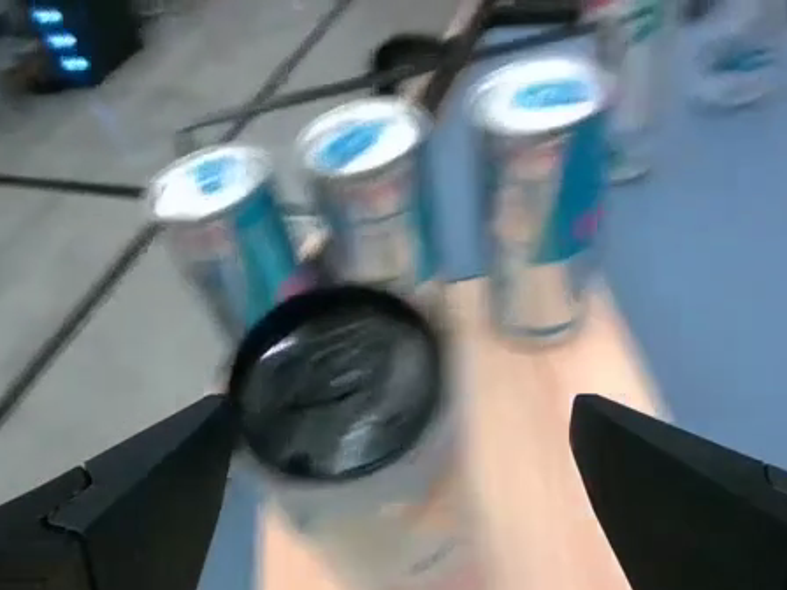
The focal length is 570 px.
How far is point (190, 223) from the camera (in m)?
0.232
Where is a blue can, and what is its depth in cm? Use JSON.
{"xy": [216, 208], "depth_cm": 23.1}
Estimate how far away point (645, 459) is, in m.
0.083
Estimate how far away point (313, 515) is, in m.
0.136
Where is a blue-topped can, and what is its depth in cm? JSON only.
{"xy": [362, 143], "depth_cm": 24.3}
